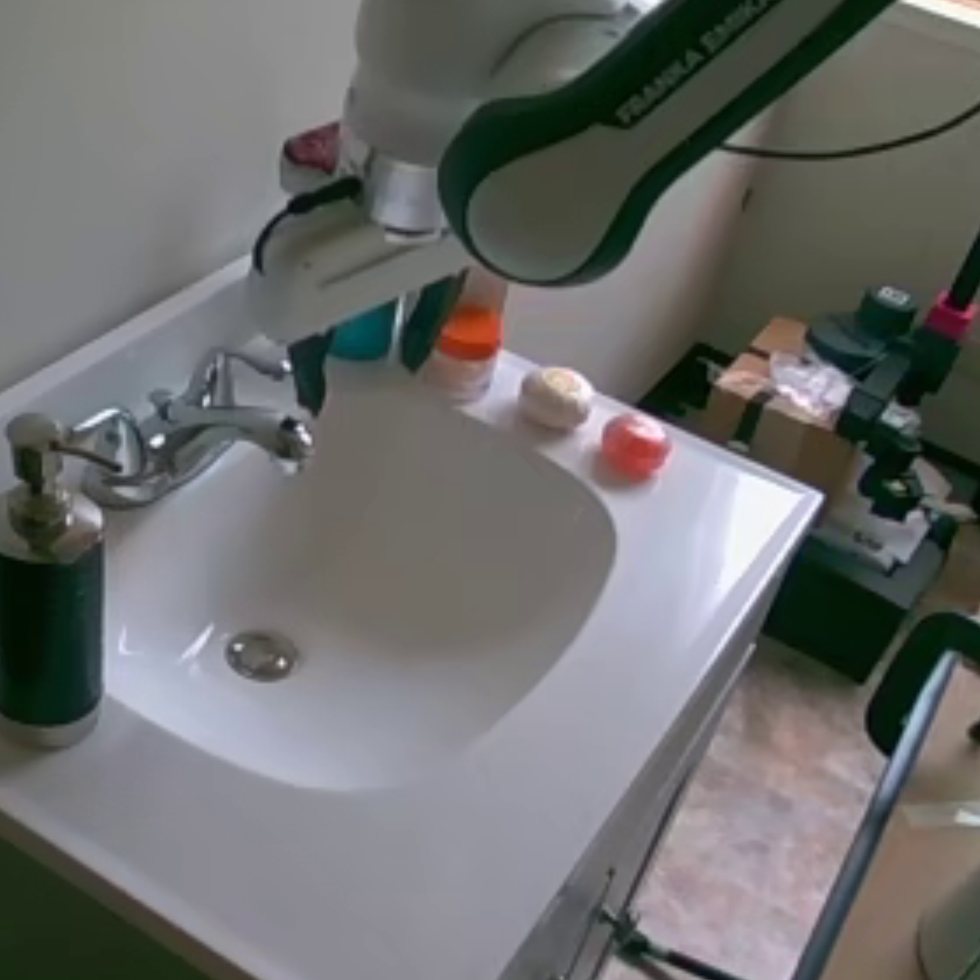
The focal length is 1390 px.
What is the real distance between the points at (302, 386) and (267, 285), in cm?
12.7
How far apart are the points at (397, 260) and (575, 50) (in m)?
0.198
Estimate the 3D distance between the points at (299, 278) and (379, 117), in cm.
10.0
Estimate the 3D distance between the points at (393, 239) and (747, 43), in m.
0.287
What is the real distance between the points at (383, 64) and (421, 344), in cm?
25.6
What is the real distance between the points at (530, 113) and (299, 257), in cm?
18.8
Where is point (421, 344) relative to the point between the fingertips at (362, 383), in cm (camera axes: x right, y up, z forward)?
4.1, 2.5, -1.0
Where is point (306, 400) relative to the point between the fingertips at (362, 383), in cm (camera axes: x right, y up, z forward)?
-3.8, -1.7, -2.9
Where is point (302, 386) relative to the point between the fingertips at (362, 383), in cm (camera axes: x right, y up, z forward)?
-4.0, -0.9, -3.7
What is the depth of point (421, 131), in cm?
74.3
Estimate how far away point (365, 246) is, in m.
0.813
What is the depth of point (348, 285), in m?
0.831
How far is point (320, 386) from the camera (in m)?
0.912
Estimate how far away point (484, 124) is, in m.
0.649
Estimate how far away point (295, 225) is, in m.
0.782
